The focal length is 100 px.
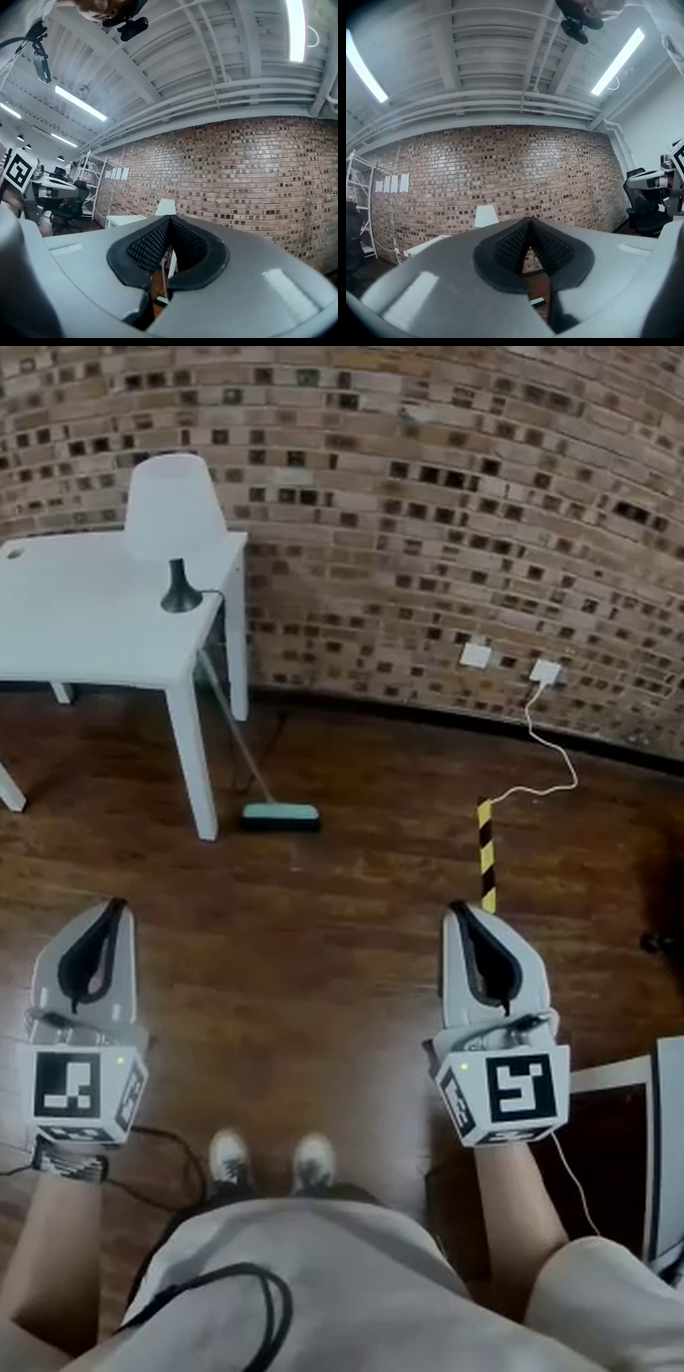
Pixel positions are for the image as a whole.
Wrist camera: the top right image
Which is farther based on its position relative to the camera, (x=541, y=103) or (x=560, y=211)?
(x=541, y=103)

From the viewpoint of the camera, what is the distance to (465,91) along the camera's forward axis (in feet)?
3.719

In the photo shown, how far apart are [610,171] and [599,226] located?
124.2 cm

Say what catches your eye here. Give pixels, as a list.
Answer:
- exposed ceiling (489, 60)

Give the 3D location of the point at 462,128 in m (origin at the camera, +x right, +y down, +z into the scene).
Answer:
(-0.898, -0.678, 1.545)

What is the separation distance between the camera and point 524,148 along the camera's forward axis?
1.540m

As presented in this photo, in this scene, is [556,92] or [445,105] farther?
[556,92]

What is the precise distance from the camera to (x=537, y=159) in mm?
1504

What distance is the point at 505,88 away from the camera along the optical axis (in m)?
1.531

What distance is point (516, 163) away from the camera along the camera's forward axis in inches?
56.74

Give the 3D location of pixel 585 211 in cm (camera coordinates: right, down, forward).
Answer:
(114.3, 71.3, 130.6)

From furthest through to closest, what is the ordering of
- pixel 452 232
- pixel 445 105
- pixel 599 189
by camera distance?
pixel 599 189 > pixel 445 105 > pixel 452 232

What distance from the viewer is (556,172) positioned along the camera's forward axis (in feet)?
4.811

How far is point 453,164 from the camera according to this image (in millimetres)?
1341

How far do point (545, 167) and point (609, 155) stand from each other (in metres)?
1.876

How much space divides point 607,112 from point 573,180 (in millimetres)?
1706

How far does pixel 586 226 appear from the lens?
122.7cm

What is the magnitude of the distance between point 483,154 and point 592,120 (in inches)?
96.60
